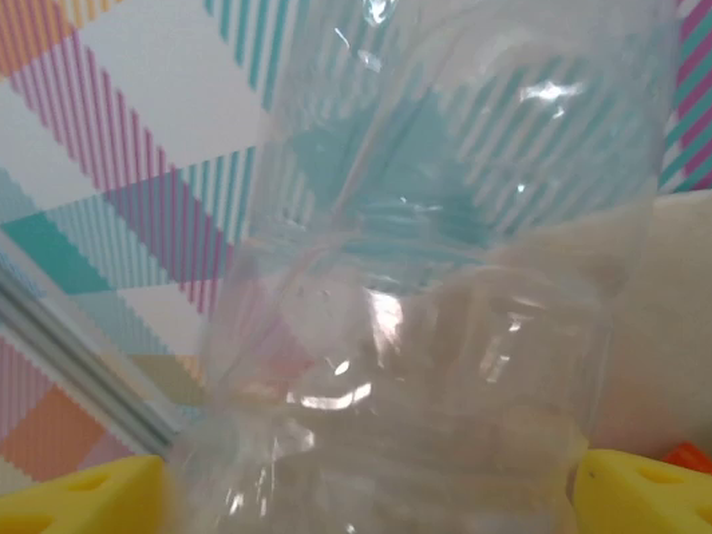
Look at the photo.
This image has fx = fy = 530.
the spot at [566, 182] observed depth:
20.1 centimeters
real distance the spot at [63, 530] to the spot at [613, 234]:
17.6 centimeters
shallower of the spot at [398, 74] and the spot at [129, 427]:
the spot at [398, 74]
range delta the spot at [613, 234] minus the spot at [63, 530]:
11.5 centimeters
